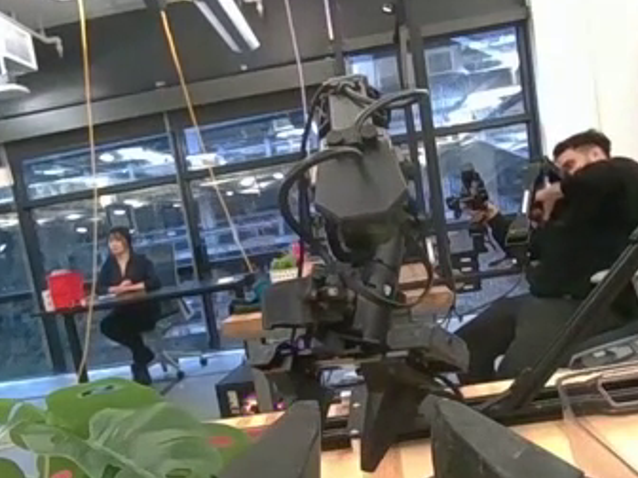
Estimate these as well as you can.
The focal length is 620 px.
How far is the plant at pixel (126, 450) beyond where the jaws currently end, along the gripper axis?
Something like 10.3 cm.
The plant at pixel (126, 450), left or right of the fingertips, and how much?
8.6 cm left.
